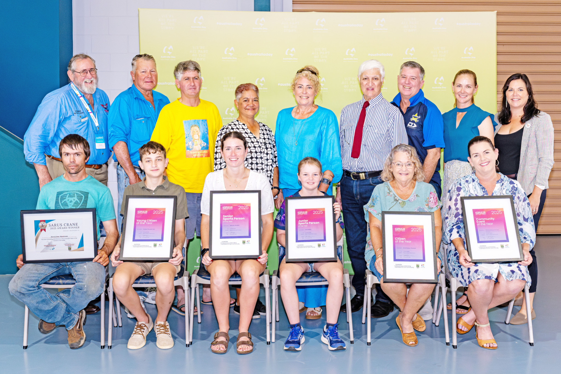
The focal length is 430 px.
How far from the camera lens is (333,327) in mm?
3062

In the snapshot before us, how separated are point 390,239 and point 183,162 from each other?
6.08 feet

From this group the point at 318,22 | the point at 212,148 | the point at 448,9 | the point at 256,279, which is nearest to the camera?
the point at 256,279

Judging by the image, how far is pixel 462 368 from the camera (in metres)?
2.76

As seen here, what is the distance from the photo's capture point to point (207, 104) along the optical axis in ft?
12.8

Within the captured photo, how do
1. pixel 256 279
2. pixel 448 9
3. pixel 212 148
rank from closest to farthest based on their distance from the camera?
1. pixel 256 279
2. pixel 212 148
3. pixel 448 9

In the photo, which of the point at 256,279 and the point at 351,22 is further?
the point at 351,22

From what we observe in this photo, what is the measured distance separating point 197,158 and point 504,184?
248 cm

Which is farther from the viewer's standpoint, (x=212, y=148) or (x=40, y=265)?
(x=212, y=148)

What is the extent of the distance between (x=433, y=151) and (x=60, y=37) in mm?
4595

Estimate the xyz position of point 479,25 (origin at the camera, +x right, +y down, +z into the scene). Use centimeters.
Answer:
(231, -187, 494)

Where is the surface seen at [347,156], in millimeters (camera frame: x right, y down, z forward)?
(590, -269, 3773)

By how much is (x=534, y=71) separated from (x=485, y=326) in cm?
498

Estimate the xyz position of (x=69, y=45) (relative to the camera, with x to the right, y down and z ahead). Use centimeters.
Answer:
(-275, -184, 555)

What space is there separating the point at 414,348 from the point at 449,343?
0.88ft

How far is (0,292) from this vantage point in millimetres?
4332

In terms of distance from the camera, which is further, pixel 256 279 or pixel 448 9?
pixel 448 9

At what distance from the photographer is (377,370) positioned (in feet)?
9.00

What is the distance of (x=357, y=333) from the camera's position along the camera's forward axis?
336 cm

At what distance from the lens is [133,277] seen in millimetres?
3080

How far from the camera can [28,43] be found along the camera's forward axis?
5219mm

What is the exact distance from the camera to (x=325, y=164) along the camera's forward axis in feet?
12.1

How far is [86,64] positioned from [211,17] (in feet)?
5.18
